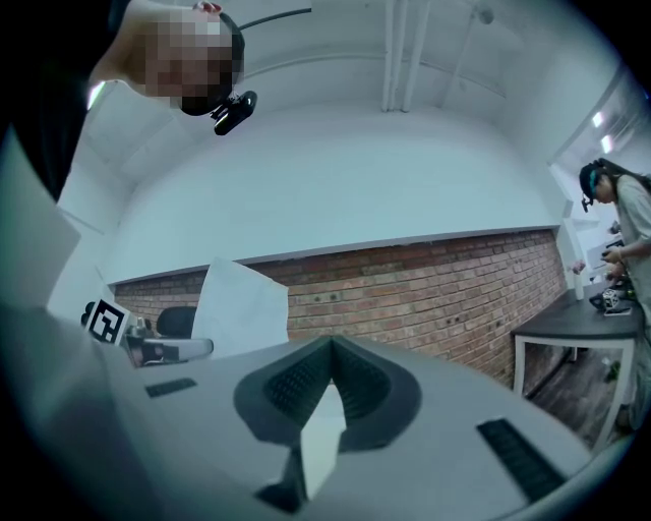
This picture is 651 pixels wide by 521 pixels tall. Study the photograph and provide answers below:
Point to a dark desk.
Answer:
(575, 329)

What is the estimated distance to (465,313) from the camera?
2.220 feet

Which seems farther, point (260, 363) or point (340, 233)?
point (340, 233)

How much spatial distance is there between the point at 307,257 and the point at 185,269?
32.32 inches

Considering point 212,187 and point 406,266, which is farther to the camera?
point 212,187

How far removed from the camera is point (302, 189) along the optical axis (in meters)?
0.85

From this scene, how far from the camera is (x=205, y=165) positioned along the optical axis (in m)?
1.07

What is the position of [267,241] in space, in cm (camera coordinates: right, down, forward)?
(-31.8, -8.4, 76.0)

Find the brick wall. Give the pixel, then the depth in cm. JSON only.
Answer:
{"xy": [427, 289], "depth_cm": 74.8}

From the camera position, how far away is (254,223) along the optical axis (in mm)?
802

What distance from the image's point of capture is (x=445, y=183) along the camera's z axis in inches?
31.28

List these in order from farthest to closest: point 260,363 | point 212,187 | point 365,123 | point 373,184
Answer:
point 365,123 → point 212,187 → point 373,184 → point 260,363

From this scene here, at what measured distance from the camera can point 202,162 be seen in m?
1.11

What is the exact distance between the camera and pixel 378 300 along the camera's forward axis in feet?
2.49

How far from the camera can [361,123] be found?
1.05 meters

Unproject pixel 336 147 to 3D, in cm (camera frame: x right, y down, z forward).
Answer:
(5.6, -79.3, 95.6)

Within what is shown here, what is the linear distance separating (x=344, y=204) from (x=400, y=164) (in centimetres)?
51.2

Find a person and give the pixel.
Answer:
[624,218]

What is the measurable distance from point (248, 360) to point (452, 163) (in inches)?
57.58

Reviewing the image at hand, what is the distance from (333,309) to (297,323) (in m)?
0.20
